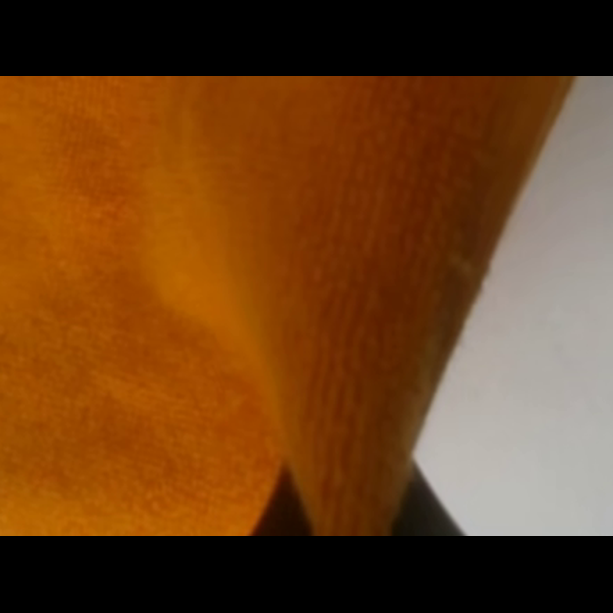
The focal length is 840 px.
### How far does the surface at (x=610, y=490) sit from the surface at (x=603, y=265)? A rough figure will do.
5 cm.

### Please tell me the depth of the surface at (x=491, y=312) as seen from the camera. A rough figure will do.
17 cm.

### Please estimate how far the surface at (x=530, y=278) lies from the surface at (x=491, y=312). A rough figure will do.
1 cm.

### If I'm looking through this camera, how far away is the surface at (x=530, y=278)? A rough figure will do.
17 cm.

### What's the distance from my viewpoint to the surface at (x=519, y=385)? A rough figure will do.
18 cm.

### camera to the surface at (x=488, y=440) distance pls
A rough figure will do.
18 cm.

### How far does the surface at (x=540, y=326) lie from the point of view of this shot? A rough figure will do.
17 cm.

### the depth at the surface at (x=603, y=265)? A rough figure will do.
17 cm.

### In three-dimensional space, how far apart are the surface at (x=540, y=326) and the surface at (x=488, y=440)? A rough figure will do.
3 cm.

